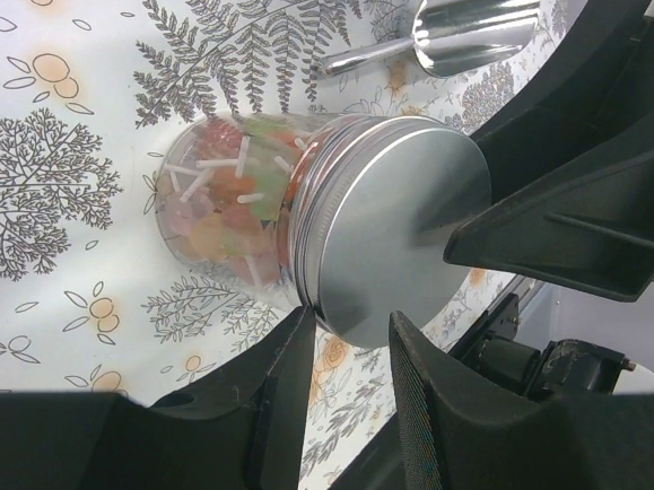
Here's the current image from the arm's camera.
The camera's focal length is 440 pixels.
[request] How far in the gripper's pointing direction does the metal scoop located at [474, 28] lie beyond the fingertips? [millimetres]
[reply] Still 226 mm.
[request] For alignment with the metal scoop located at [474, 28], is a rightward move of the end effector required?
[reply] Yes.
